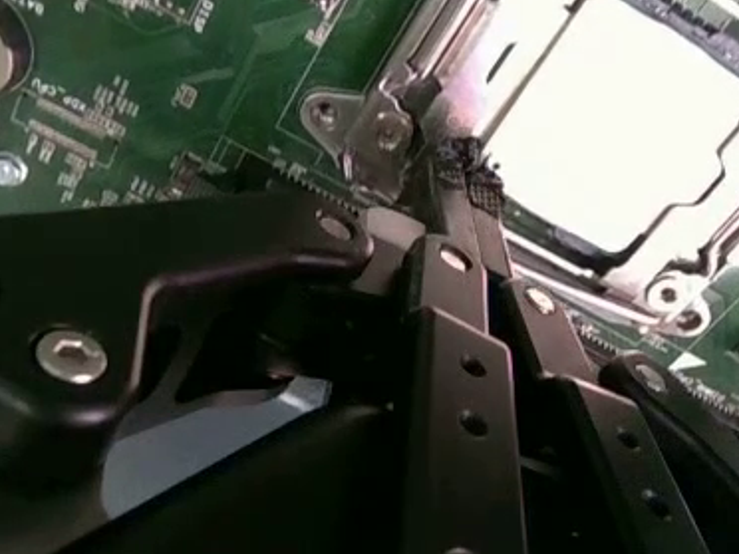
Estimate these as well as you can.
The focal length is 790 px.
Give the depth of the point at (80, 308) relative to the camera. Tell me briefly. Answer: Roughly 7.7cm from the viewpoint.
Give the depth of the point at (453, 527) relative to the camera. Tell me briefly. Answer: Roughly 6.9cm from the viewpoint.
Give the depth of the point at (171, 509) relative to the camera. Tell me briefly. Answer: Roughly 6.9cm from the viewpoint.
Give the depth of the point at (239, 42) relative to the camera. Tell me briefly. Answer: Roughly 15.0cm from the viewpoint.
